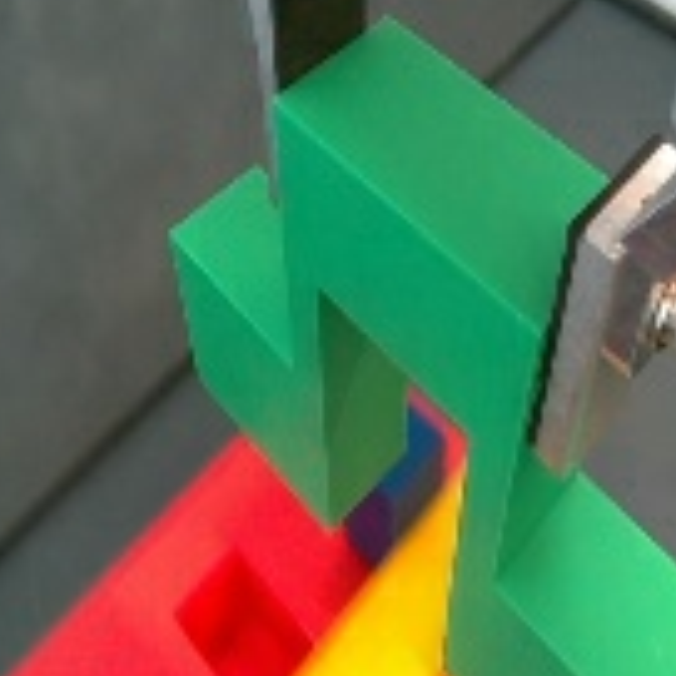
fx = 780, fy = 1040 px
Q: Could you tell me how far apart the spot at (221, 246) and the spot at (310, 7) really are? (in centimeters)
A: 8.1 centimeters or so.
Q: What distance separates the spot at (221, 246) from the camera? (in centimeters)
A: Roughly 22.6 centimeters from the viewpoint.
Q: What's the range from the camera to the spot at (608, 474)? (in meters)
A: 0.397 meters.
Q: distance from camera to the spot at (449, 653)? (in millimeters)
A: 200 millimeters, roughly.
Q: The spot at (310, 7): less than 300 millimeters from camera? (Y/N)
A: Y.
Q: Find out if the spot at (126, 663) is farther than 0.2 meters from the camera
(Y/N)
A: Y.
